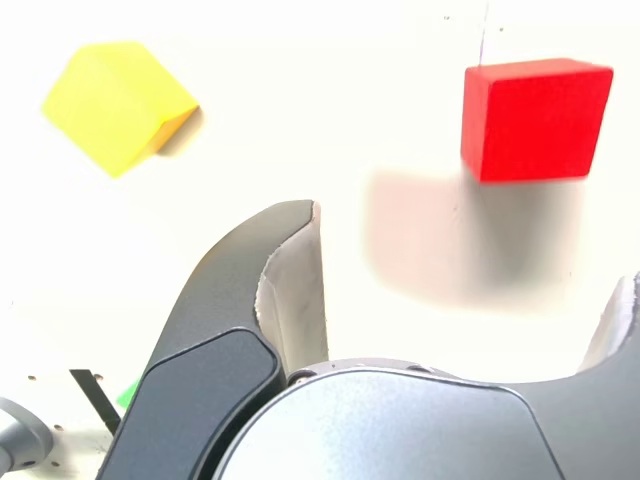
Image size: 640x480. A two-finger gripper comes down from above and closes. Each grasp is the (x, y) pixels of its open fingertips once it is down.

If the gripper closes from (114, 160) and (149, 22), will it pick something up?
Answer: Yes

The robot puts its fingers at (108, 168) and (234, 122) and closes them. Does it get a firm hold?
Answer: Yes

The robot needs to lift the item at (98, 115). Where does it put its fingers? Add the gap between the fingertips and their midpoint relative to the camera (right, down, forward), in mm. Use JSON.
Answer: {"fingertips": [[70, 19], [211, 159]], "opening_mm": 83, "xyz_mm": [-80, -69, 182]}

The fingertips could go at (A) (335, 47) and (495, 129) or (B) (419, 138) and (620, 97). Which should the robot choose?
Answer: B

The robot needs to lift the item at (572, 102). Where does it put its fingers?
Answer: [[460, 194], [583, 8]]

